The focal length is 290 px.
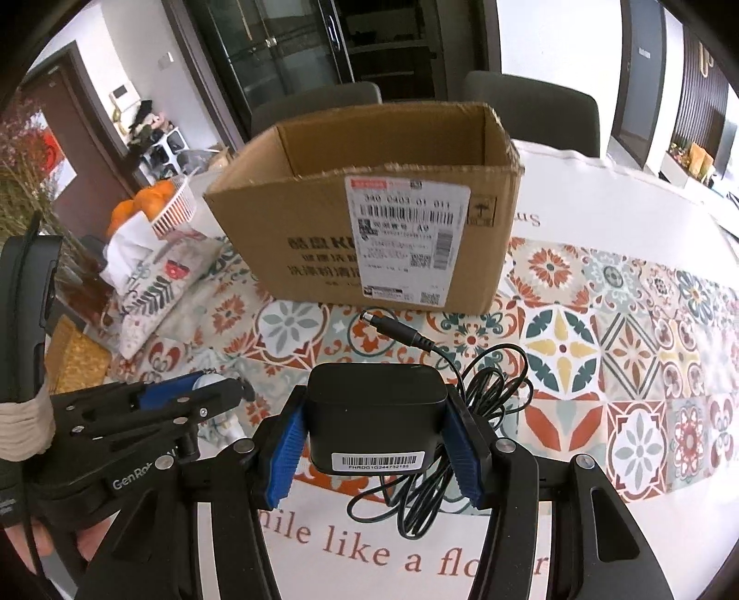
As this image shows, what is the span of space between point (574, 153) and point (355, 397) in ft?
2.016

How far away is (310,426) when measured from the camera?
0.327ft

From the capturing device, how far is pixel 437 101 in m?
1.199

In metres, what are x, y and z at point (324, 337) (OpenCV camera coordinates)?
(-0.049, 0.020, 0.279)

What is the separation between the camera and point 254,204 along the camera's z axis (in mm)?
187

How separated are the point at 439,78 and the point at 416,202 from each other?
154.1 cm

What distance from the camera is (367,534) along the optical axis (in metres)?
0.177

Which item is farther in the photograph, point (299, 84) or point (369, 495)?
point (299, 84)

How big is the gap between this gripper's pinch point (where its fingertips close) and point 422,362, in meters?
0.125

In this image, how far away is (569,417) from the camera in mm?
192

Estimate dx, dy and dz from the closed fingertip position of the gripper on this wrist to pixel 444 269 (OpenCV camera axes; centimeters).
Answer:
(5.3, -7.3, 8.2)

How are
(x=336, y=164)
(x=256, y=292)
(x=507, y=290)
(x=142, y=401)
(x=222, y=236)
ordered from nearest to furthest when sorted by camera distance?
1. (x=142, y=401)
2. (x=507, y=290)
3. (x=336, y=164)
4. (x=256, y=292)
5. (x=222, y=236)

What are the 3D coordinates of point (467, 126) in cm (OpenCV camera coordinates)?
(9.3, -18.9, 22.4)

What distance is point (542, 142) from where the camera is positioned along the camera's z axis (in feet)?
1.701

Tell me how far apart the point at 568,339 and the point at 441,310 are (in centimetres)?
13.2

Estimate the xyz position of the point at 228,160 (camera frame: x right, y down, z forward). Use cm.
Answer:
(-93.1, -101.3, 145.7)

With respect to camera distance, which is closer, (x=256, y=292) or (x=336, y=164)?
(x=336, y=164)

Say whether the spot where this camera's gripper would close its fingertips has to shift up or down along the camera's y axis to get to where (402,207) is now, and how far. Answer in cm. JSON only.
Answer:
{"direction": "up", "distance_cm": 10.5}

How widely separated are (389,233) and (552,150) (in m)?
0.484

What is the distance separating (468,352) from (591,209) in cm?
31.7

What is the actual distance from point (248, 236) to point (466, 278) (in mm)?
185

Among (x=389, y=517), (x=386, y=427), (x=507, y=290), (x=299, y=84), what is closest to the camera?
(x=386, y=427)

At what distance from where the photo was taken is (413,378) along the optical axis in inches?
4.12

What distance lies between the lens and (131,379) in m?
0.301

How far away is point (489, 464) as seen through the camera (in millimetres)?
67

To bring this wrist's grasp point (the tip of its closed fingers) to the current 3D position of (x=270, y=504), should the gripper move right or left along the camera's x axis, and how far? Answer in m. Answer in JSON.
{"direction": "left", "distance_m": 0.028}

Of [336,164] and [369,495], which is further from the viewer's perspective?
[336,164]
